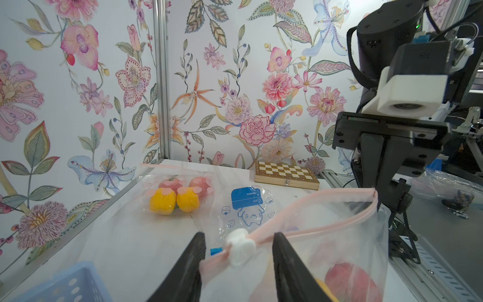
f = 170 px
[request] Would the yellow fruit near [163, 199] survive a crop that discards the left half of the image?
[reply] no
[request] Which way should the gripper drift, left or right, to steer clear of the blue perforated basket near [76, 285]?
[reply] right
